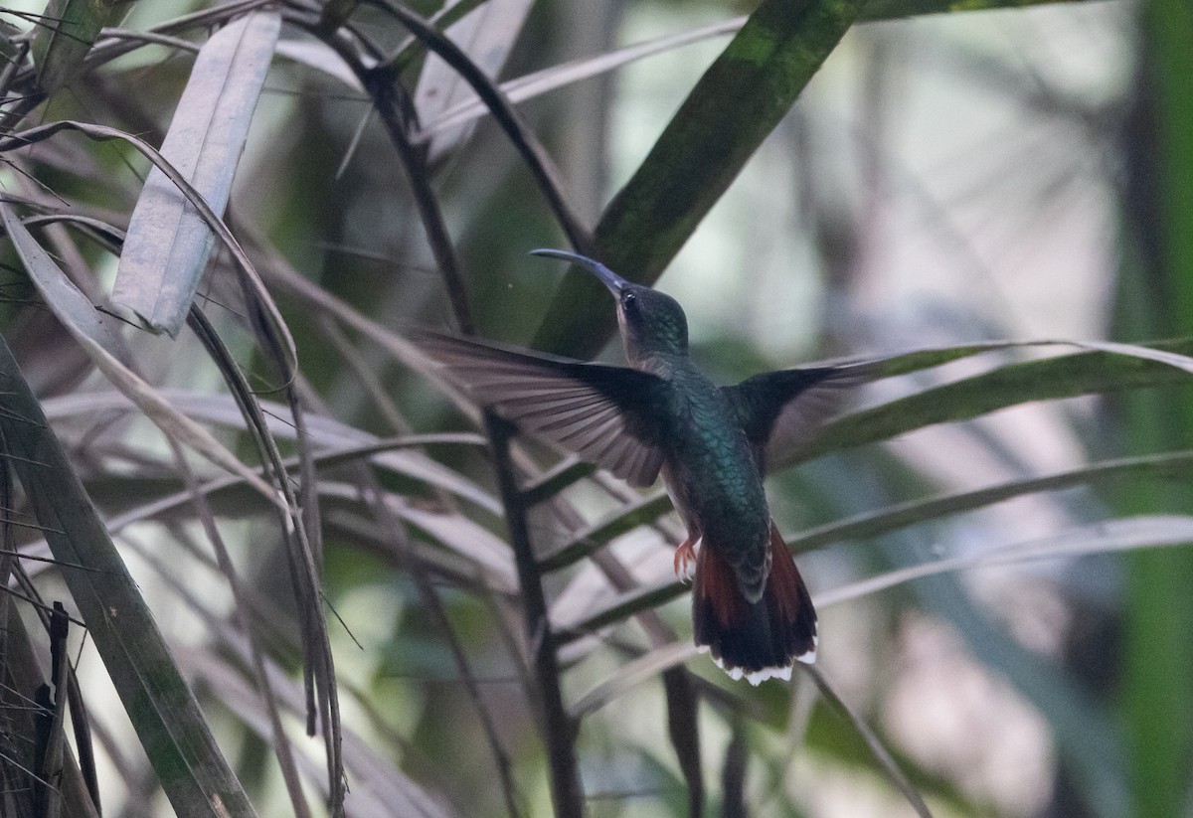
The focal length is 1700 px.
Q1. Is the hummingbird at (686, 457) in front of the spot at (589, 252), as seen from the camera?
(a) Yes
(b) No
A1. (b)

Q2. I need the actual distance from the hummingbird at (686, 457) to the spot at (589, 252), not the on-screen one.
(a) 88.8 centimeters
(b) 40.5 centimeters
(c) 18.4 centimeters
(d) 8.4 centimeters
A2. (d)

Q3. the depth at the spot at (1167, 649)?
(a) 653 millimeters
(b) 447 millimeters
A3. (b)

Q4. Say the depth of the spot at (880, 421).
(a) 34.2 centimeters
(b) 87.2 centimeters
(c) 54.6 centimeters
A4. (a)

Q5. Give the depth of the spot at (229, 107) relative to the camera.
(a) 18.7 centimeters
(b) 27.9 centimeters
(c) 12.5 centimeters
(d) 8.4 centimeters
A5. (b)

